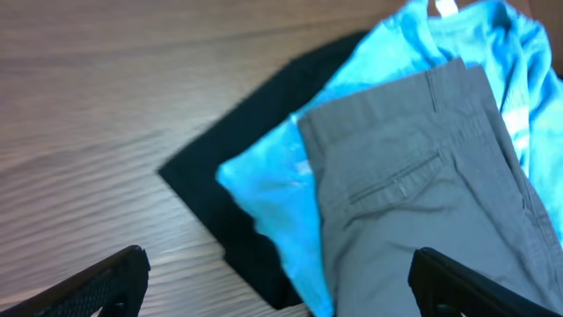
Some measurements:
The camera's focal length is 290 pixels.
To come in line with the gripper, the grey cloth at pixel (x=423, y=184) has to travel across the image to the left.
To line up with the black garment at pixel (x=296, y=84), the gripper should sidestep right.
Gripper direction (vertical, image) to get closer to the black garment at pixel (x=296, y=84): up.
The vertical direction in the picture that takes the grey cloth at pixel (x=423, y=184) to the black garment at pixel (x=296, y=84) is up.
